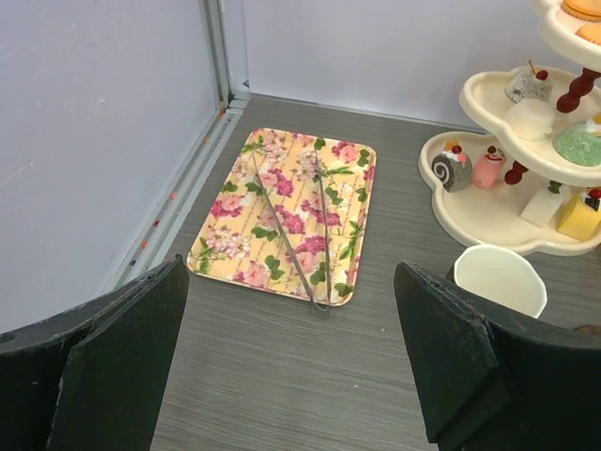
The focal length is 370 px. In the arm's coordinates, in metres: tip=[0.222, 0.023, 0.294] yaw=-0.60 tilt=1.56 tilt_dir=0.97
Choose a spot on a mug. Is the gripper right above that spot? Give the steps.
Mug: at (489, 272)
Spot straight below the gripper: (290, 423)
Offset right in the picture: about 0.200 m
Offset up in the picture: about 0.119 m
Picture right, in the arm's axes = (cos(yaw), sin(yaw)) = (cos(-0.60), sin(-0.60)) = (0.825, -0.565)
Picture up, in the arm's axes = (-sin(yaw), cos(yaw)) = (0.565, 0.825)
Move = offset right * picture right + offset up * picture up = 0.200 * (0.825, -0.565) + 0.119 * (0.565, 0.825) = (0.232, -0.015) m
Goal = tip + move = (0.222, 0.023) + (0.232, -0.015) = (0.454, 0.008) m
Distance to move = sqrt(0.232^2 + (-0.015)^2) = 0.232 m
Lined up (within 0.02 m)? 0.232 >= 0.02, so no
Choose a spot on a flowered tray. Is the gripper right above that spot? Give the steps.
Flowered tray: at (238, 248)
Spot straight below the gripper: (290, 423)
Offset right in the picture: about -0.070 m
Offset up in the picture: about 0.207 m
Picture right, in the arm's axes = (cos(yaw), sin(yaw)) = (cos(-0.60), sin(-0.60)) = (0.825, -0.565)
Picture up, in the arm's axes = (-sin(yaw), cos(yaw)) = (0.565, 0.825)
Move = offset right * picture right + offset up * picture up = -0.070 * (0.825, -0.565) + 0.207 * (0.565, 0.825) = (0.059, 0.210) m
Goal = tip + move = (0.222, 0.023) + (0.059, 0.210) = (0.281, 0.233) m
Distance to move = sqrt(0.059^2 + 0.210^2) = 0.218 m
Lined up (within 0.02 m)? 0.218 >= 0.02, so no
